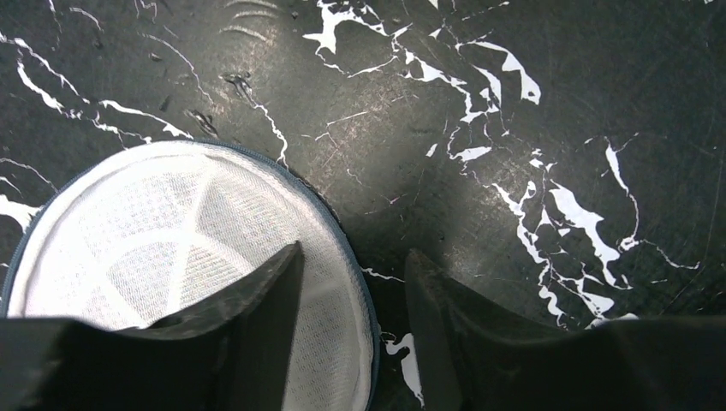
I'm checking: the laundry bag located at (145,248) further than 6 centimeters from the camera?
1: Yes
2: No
1
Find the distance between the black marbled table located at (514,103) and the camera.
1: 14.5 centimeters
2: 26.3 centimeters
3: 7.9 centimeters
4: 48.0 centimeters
1
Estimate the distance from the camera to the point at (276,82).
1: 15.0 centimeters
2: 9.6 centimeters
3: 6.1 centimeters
1
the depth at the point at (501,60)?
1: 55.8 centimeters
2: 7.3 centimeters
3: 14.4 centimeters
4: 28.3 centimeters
3
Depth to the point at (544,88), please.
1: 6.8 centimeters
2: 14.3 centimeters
2
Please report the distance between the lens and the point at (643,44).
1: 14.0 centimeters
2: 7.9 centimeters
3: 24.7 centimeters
1
